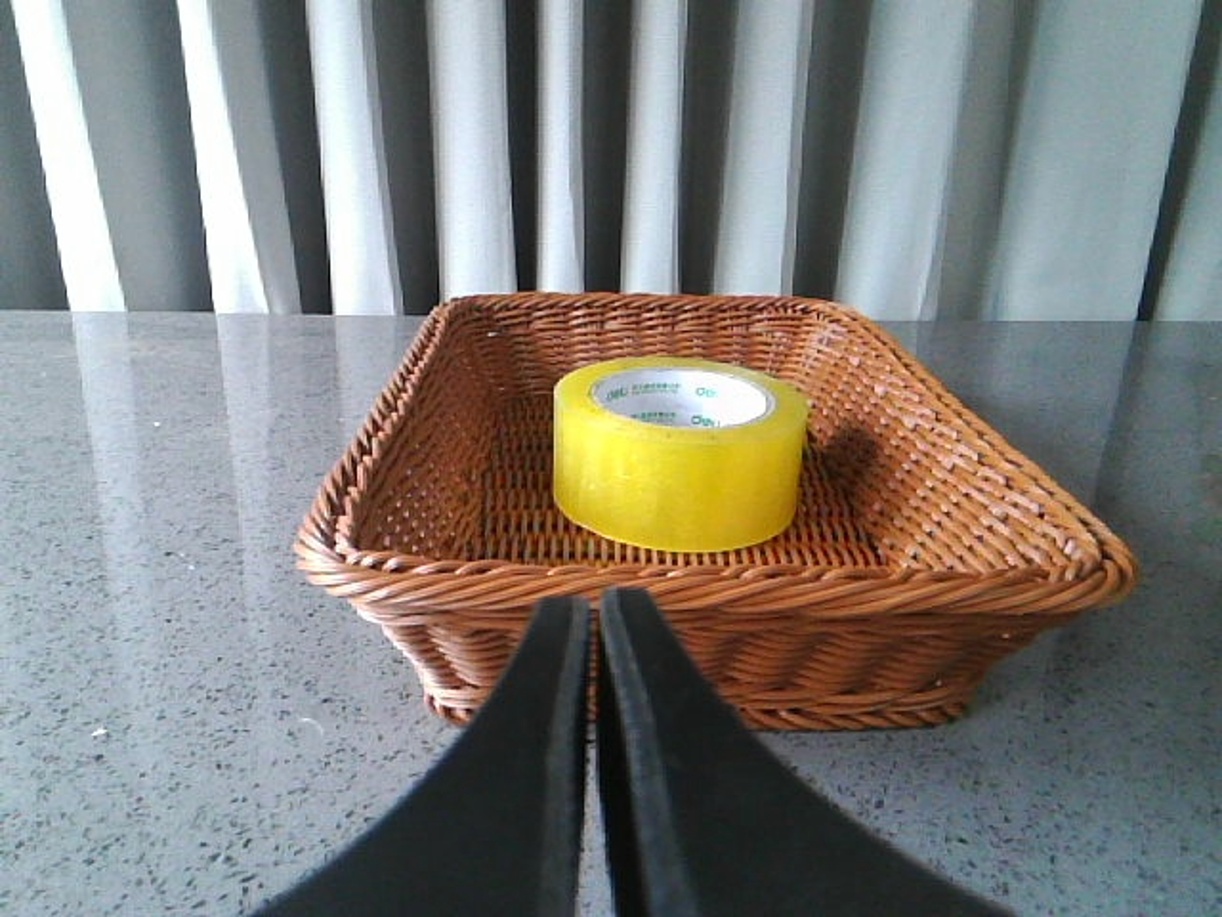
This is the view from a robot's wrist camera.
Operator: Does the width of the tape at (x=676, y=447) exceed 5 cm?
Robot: yes
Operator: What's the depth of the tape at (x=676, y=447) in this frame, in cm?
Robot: approximately 35.8 cm
